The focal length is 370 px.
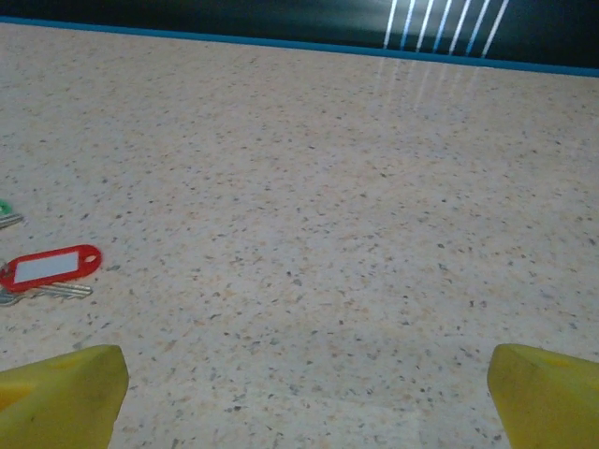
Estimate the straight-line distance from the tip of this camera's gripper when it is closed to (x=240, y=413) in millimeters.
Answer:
82

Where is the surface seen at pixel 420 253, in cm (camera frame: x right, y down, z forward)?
(7.1, 1.5, 21.5)

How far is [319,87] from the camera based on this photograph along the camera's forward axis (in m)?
0.332

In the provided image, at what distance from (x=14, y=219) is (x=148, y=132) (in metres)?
0.107

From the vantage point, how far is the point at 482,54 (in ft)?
1.334

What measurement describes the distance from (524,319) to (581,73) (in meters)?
0.355

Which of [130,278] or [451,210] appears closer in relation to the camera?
[130,278]

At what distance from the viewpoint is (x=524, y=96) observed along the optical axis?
33.8 centimetres

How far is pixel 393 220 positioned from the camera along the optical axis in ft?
0.760

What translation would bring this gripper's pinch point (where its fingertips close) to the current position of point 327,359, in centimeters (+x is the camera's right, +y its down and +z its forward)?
(1.1, 2.8, 8.0)

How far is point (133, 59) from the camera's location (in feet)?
1.154

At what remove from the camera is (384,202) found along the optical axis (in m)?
0.241

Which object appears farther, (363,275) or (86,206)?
(86,206)

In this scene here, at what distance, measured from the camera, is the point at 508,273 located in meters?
0.209

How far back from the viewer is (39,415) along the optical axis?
0.215 ft

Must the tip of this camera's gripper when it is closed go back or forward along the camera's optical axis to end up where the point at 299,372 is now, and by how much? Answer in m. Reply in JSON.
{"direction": "forward", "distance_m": 0.075}

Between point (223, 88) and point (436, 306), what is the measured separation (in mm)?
254

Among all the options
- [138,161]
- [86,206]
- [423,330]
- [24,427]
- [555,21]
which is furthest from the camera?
[555,21]

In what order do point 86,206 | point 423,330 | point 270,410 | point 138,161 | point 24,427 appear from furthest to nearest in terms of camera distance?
point 138,161 → point 86,206 → point 423,330 → point 270,410 → point 24,427

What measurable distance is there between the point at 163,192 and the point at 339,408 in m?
0.168

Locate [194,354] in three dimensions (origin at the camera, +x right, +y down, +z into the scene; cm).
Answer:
(-5.0, 5.9, 17.2)

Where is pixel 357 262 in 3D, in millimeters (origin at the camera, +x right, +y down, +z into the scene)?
(33, 19, 210)

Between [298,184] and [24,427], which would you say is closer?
[24,427]

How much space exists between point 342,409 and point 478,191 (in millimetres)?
175

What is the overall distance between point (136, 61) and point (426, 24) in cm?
30.1

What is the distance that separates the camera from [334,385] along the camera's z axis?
0.165 meters

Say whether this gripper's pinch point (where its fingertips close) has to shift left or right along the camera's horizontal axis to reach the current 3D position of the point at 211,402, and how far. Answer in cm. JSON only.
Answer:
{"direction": "left", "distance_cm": 4.0}
